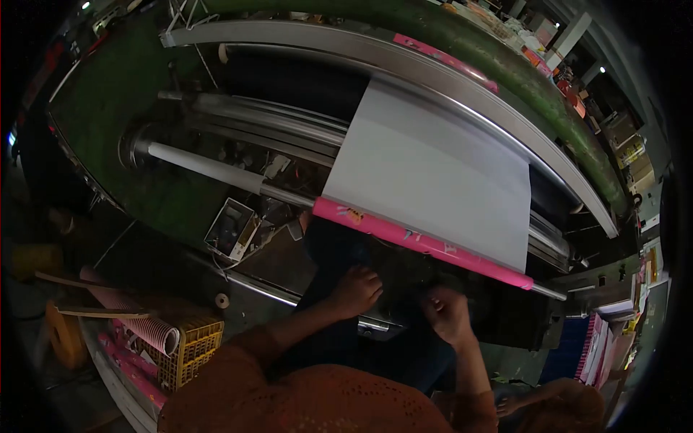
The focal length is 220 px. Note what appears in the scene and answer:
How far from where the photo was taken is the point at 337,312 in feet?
1.232

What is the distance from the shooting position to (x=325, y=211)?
1.032 feet

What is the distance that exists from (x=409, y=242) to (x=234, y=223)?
0.721m

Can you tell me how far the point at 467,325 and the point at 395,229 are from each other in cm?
21.5

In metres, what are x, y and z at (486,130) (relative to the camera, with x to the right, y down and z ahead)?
(0.340, -0.209, 0.400)

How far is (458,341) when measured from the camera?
0.288 meters

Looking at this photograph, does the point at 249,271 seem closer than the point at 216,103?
No

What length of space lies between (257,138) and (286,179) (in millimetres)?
613

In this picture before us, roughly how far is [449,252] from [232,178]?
366mm

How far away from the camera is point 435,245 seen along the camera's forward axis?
31.9 cm

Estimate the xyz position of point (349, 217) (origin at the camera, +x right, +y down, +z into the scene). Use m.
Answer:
(0.014, -0.004, 0.315)

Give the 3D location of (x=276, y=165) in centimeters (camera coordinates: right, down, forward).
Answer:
(-30.6, -26.7, 102.6)

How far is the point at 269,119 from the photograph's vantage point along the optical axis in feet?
1.262

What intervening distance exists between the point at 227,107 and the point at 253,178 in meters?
0.217

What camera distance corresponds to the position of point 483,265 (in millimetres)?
335

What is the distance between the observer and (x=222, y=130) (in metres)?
0.375

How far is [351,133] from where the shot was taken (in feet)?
1.230

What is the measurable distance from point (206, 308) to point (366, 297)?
34.92 inches

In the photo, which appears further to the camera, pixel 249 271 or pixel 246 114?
pixel 249 271

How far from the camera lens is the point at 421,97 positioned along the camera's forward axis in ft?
1.304
